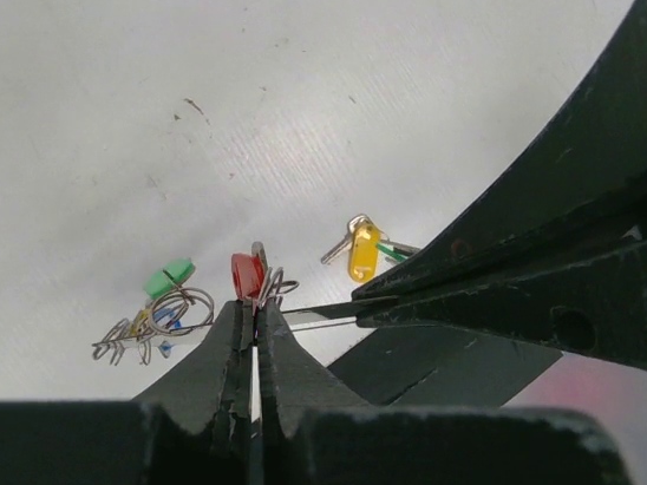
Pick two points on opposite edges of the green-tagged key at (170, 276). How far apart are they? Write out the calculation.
Real size ≈ 4.1 cm
Opposite edges: (147, 294), (190, 261)
Apparent size = √((190 - 147)² + (294 - 261)²) = 54 px
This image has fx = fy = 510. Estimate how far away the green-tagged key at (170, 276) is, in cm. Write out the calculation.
Distance from the camera = focal length × real size / apparent size = 510 × 4.1 / 54 = 38.7 cm
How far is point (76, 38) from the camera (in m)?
0.370
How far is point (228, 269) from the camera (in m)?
0.395
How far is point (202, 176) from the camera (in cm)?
38.9
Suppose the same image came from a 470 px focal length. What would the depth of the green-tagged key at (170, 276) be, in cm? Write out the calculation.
Distance from the camera = focal length × real size / apparent size = 470 × 4.1 / 54 = 35.7 cm
